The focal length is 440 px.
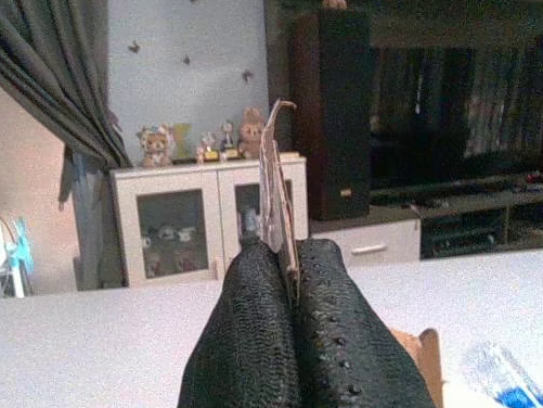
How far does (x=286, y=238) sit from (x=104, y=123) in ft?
5.117

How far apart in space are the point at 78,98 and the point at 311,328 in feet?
5.198

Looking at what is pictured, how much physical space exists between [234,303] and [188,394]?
0.64 inches

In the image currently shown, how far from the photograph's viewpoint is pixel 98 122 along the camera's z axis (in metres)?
1.496

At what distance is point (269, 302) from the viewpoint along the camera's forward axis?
70 mm

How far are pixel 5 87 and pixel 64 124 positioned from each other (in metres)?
0.199

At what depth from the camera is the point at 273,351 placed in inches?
2.37

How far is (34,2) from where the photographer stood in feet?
4.451

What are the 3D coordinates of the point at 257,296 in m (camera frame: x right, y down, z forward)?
(-0.002, 0.015, 0.071)

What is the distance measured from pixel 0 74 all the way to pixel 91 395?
1.260 meters

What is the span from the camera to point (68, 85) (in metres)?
1.434

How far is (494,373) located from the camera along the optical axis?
14.70 inches

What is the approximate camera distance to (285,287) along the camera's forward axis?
0.257 ft

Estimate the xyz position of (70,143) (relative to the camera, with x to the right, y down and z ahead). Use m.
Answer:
(-0.684, -0.205, 1.465)

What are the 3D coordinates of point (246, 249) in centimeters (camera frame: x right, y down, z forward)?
(-0.5, 0.9, 9.0)

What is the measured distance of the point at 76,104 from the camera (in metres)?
1.456

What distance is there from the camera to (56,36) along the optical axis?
1.404m
